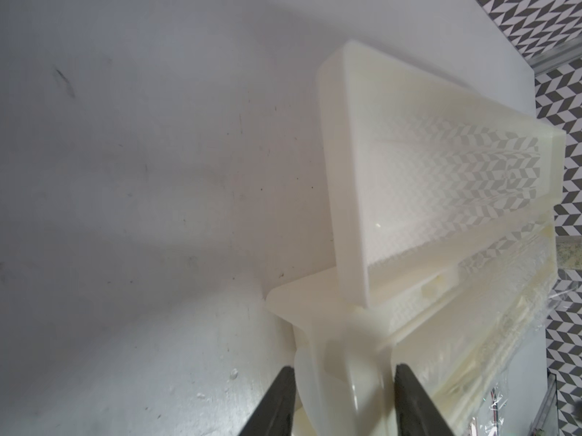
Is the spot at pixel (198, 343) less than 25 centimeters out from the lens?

Yes

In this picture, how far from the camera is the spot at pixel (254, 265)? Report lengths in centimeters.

Approximately 14.9 centimeters

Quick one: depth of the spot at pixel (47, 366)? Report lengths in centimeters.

Approximately 10.4 centimeters

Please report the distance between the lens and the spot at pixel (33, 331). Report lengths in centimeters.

Approximately 10.3 centimeters

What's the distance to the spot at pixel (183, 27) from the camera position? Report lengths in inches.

Approximately 5.4 inches

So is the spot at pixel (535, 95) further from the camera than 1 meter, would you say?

No

